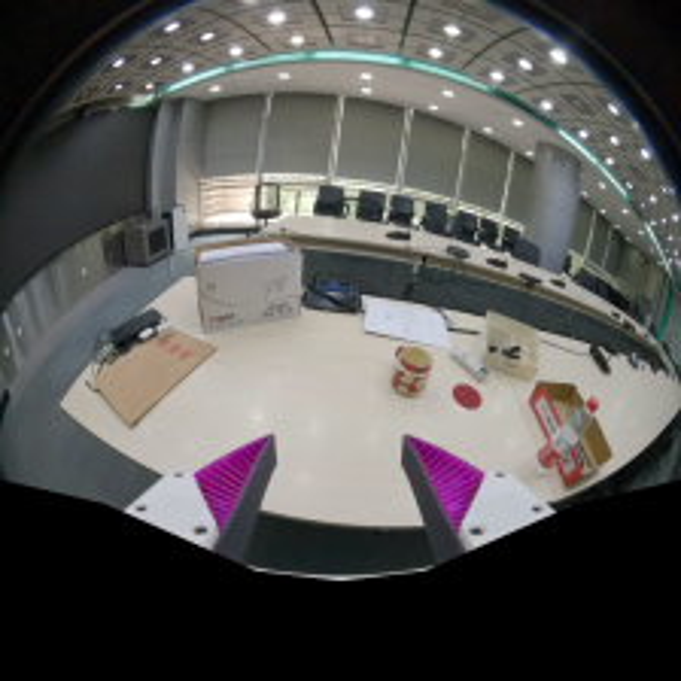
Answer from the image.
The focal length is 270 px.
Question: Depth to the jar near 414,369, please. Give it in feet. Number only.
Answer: 1.9

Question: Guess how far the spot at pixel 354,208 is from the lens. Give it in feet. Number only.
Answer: 14.7

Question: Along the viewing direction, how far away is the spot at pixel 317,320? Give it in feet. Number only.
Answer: 2.8

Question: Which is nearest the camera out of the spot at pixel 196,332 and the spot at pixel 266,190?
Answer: spot at pixel 196,332

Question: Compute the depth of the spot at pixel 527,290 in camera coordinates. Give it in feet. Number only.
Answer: 6.2

